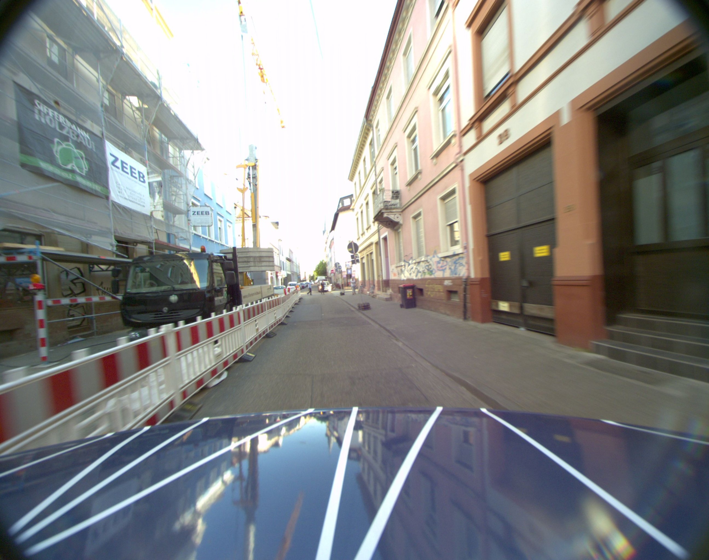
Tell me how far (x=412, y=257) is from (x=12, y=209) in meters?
11.7

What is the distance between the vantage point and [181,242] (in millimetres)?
14470

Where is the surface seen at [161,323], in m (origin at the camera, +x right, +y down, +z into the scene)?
(-4.87, 1.02, 6.25)

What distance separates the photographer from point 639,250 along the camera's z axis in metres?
3.75

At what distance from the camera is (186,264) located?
20.8 feet

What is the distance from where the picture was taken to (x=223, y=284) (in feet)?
21.1

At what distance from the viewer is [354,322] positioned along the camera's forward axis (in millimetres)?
9869

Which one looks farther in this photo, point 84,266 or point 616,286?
point 84,266

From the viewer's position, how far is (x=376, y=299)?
16.8m

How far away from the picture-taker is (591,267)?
3.83m

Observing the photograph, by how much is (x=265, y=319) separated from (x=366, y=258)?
15.3 metres

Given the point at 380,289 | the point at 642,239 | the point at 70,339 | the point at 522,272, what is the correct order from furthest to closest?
the point at 380,289
the point at 70,339
the point at 522,272
the point at 642,239

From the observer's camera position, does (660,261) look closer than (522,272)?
Yes

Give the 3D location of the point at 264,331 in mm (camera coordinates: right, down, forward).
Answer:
(-2578, 1378, 7006)

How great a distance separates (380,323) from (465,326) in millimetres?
2936

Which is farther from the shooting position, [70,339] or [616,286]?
[70,339]

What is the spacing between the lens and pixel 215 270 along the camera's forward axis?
293 inches

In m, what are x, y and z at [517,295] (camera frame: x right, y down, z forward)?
(3.67, 0.29, 5.64)

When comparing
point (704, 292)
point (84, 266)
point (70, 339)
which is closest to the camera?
point (704, 292)

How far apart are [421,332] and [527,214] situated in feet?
12.3

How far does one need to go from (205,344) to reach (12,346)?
691 centimetres

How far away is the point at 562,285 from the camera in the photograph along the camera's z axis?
4.30 metres

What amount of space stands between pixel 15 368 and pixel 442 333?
33.2ft
